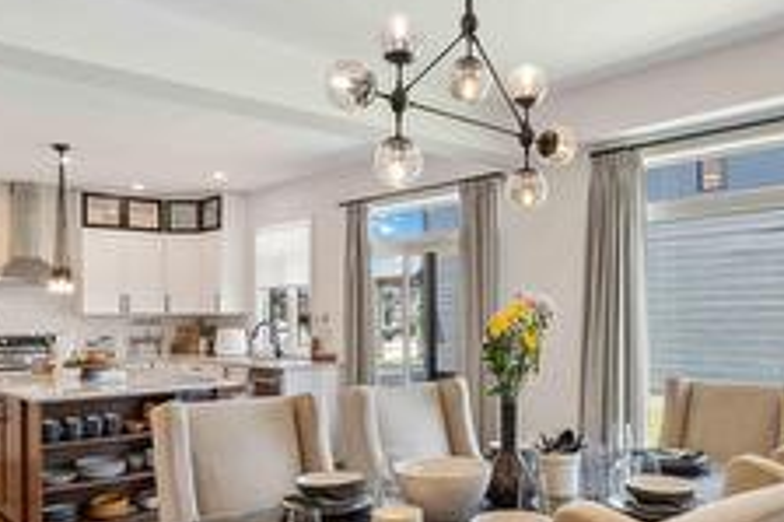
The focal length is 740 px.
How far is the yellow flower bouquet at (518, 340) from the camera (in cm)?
211.5
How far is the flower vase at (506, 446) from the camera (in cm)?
213.7
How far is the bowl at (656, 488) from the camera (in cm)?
202.0
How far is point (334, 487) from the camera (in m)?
2.148
